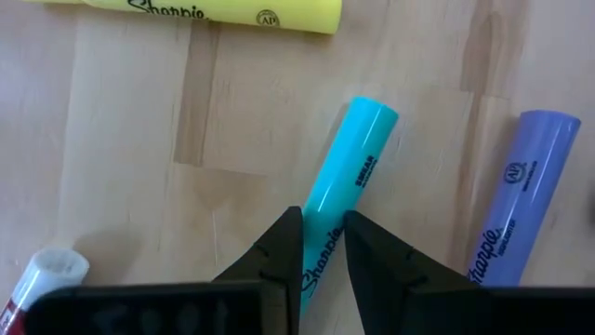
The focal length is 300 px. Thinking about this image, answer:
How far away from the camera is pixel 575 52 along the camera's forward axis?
0.347ft

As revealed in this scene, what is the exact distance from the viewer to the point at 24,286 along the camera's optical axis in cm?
9.9

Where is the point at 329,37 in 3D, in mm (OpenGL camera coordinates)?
(10, 46, -103)

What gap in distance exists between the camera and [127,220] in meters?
0.11

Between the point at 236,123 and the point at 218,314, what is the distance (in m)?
0.08

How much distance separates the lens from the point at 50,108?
10.4cm

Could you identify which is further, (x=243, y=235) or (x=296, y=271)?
(x=243, y=235)

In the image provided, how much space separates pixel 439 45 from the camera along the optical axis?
104 mm

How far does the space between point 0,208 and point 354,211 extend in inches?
4.98

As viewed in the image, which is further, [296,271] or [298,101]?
[298,101]

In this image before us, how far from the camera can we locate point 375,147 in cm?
9.6

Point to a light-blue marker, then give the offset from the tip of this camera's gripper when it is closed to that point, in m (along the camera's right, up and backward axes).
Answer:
(361, 148), offset (0.009, 0.026, 0.015)

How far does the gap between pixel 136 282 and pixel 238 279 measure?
75 mm

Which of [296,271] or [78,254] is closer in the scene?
[296,271]

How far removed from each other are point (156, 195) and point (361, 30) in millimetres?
93

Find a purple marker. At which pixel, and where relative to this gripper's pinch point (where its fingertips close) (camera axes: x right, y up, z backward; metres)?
(516, 205), offset (0.063, 0.007, 0.009)

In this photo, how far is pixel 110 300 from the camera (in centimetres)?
3.5

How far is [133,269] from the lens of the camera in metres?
0.11

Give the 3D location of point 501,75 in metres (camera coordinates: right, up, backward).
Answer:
(0.072, 0.034, -0.106)
